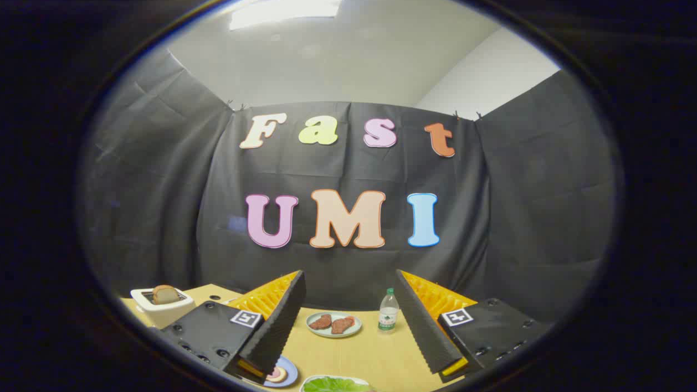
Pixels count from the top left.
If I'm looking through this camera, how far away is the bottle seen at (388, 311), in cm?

The camera is 44.3 centimetres from the bottle seen at (388, 311).

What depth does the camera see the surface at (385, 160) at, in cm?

About 89.6 centimetres from the camera.

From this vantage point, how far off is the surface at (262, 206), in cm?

Estimated at 86.3 centimetres.

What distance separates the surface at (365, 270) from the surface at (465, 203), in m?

Best guess: 0.637 metres.

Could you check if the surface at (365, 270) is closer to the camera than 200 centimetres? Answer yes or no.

Yes

